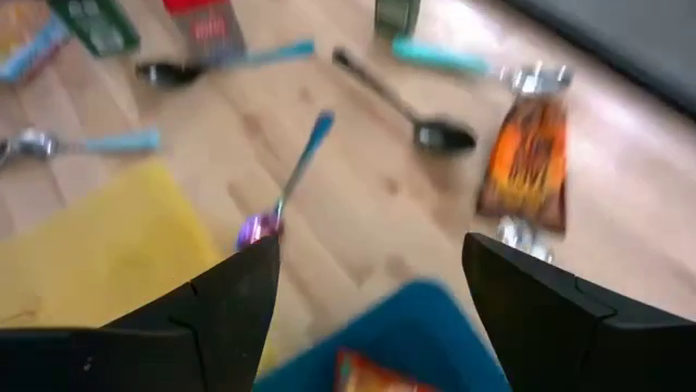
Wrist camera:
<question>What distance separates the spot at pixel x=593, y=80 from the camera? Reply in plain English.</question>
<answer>38.2 cm, roughly.</answer>
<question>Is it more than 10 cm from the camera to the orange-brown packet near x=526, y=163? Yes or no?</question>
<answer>yes</answer>
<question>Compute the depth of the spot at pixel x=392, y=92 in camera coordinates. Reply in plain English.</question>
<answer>About 38.6 cm from the camera.</answer>
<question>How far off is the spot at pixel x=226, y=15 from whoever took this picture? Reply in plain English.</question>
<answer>37.3 cm from the camera.</answer>
